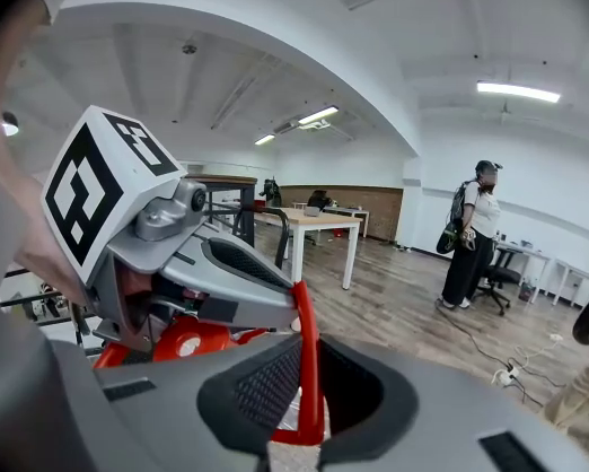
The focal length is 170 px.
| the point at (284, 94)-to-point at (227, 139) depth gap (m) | 2.27 |
